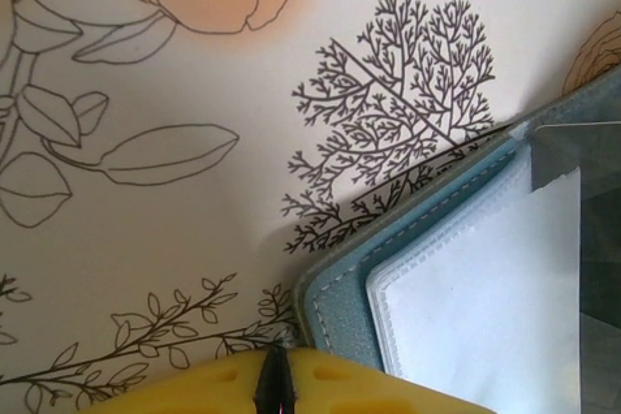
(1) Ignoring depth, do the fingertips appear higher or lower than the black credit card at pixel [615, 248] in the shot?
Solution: In the shot, the fingertips appear lower than the black credit card at pixel [615, 248].
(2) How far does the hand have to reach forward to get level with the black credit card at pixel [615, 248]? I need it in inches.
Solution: Close to 0.8 inches.
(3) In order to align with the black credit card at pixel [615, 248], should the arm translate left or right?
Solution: right
